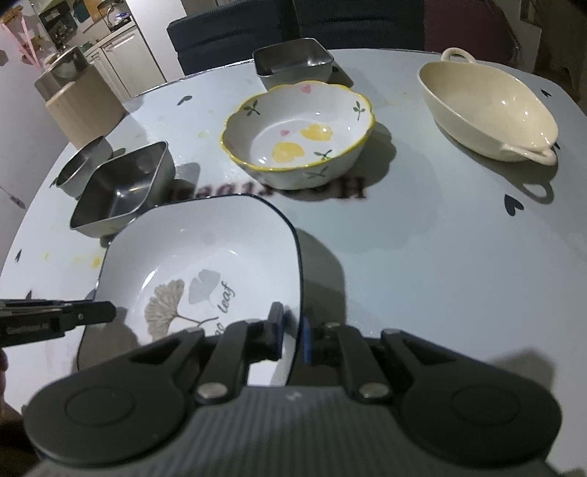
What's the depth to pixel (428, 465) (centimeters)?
3.2 centimeters

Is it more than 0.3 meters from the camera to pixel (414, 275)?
No

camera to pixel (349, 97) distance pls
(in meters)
0.263 meters

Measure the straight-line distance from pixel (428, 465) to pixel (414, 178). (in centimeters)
24.0 centimeters

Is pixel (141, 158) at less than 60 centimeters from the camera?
Yes

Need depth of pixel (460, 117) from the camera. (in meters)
0.197 meters

